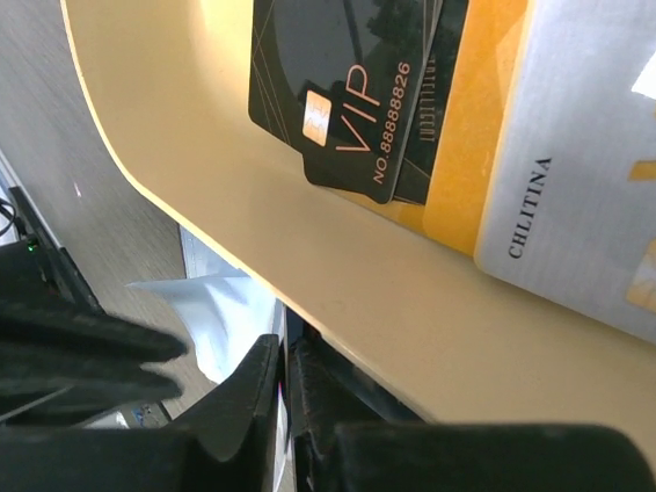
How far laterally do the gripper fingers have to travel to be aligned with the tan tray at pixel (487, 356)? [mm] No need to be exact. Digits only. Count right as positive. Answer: +34
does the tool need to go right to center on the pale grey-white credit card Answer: yes
